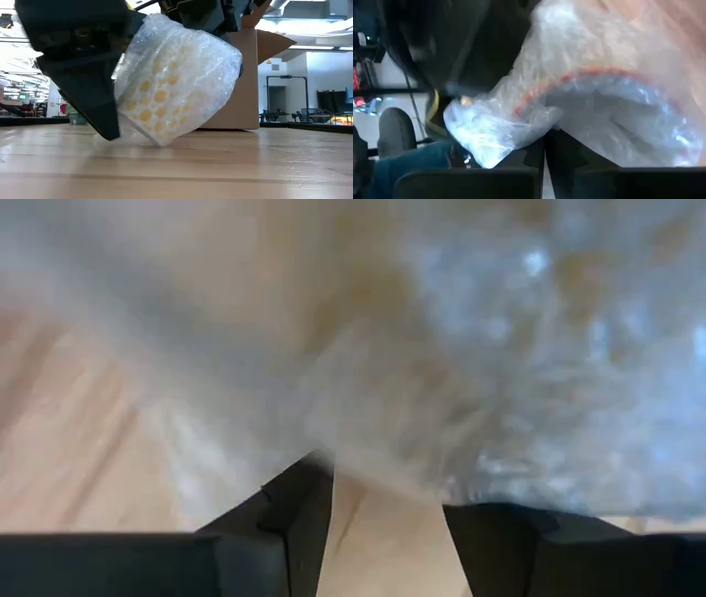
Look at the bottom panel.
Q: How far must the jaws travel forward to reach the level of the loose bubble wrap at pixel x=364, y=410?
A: ~1.2 centimetres
